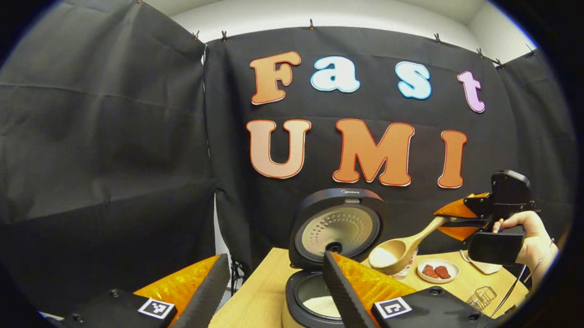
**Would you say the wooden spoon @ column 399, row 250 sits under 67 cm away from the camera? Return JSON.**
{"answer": true}

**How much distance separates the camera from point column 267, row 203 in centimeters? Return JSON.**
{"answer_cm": 92.4}

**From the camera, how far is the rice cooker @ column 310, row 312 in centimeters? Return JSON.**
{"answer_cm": 27.6}

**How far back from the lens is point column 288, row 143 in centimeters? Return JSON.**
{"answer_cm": 86.2}

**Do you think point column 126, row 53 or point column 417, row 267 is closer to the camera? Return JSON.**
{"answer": "point column 126, row 53"}

